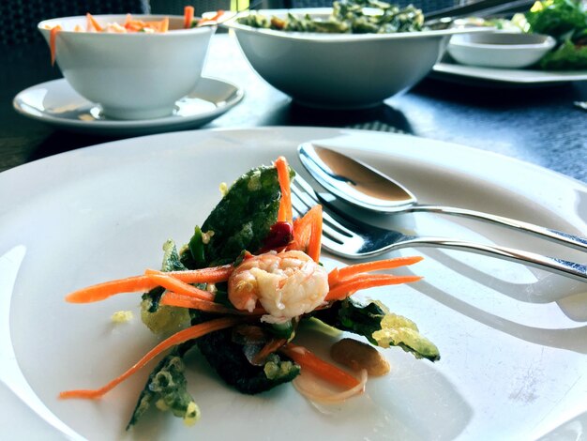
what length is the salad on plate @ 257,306 13 cm
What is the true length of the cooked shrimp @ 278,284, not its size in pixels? 3 cm
